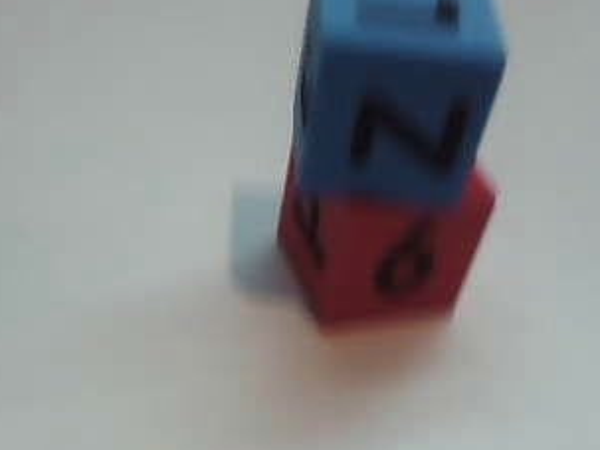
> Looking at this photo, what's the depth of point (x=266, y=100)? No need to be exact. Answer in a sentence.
The depth is 41 cm.
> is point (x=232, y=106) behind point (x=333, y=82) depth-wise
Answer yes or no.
Yes
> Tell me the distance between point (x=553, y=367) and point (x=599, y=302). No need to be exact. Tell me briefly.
4 cm or so.
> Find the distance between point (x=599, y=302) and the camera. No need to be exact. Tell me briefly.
Roughly 34 cm.
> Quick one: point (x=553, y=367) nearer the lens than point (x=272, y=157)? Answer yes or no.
Yes
